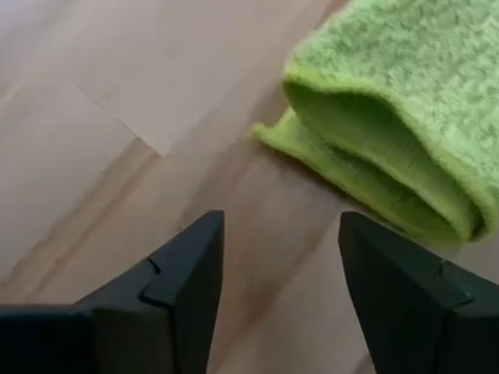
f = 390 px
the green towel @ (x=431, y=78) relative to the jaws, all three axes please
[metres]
Roughly 0.042 metres right, 0.040 metres up and 0.019 metres forward.
